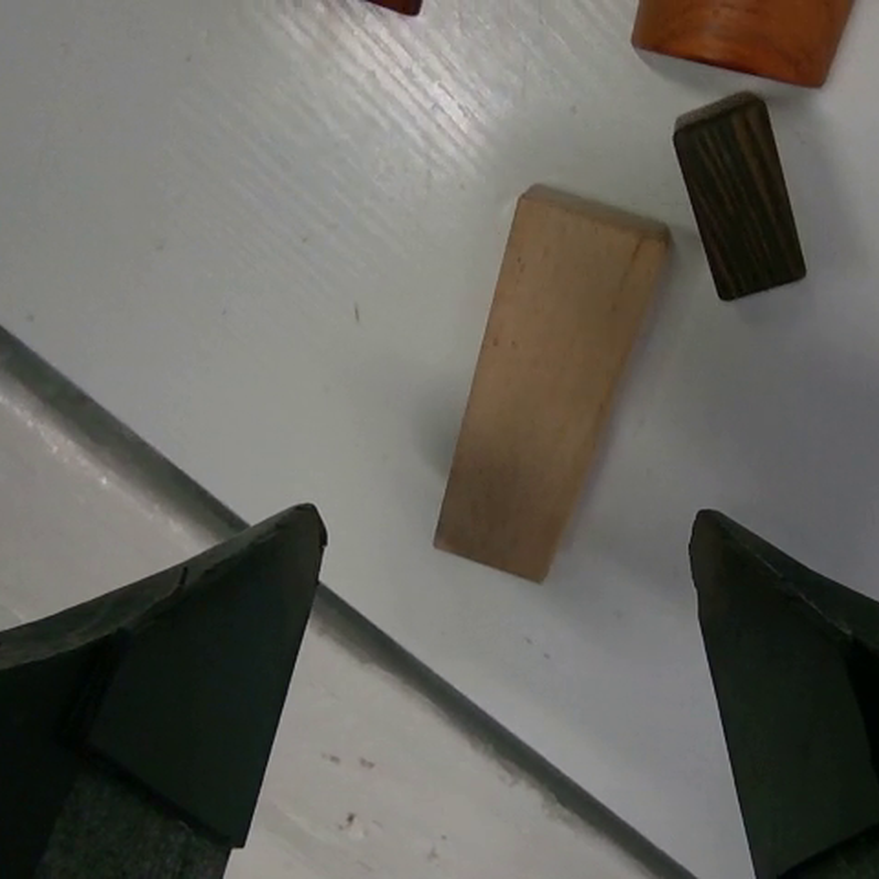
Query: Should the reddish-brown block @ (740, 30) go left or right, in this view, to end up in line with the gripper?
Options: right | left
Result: left
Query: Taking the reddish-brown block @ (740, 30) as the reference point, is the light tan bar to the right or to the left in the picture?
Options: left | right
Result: left
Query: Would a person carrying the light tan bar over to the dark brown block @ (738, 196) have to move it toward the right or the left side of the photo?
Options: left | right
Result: right
